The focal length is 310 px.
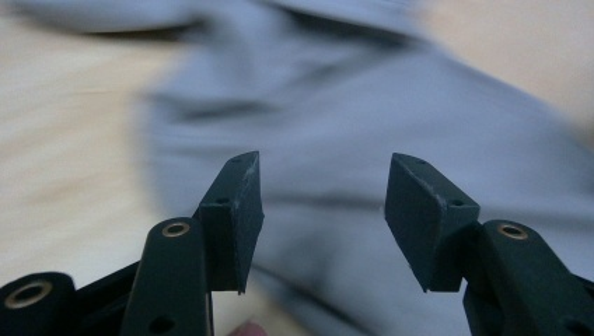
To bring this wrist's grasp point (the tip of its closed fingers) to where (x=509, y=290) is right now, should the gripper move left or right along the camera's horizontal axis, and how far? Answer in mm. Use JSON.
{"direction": "right", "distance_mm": 27}

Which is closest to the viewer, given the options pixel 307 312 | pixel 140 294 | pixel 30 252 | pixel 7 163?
pixel 140 294

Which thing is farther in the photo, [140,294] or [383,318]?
[383,318]

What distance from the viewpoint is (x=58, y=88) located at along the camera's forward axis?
0.660ft

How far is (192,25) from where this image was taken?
9.58 inches

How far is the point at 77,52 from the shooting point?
0.726ft

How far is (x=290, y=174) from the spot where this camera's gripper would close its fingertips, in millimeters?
56

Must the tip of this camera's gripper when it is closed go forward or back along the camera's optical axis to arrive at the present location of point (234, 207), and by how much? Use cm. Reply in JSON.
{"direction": "back", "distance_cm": 4.3}

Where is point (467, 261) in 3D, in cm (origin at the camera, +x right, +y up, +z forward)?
(3.9, -2.1, 6.9)

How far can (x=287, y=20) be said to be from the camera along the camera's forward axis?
0.249 meters

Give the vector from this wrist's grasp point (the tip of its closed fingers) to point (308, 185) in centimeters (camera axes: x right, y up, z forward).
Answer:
(-0.3, -0.2, 5.0)

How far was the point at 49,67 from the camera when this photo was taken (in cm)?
21.1

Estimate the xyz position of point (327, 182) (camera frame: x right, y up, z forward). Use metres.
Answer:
(0.016, -0.008, 0.164)

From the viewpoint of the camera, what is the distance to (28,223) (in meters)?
0.149

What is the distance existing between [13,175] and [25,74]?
0.279ft

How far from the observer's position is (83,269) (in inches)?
5.46

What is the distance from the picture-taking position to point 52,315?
0.051 m

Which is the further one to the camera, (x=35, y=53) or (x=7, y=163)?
(x=35, y=53)

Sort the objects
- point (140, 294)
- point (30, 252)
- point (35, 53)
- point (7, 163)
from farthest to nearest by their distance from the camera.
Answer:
point (35, 53) > point (7, 163) > point (30, 252) > point (140, 294)

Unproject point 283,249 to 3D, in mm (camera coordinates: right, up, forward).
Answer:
(-6, -38, 142)

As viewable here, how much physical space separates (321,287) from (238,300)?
3.7 centimetres

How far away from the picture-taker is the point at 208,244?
7.2cm

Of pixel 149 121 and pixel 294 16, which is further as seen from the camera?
pixel 294 16

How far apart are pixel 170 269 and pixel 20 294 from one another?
27mm

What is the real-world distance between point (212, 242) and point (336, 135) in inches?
4.89

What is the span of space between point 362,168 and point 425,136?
0.061 meters

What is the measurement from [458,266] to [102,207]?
164mm
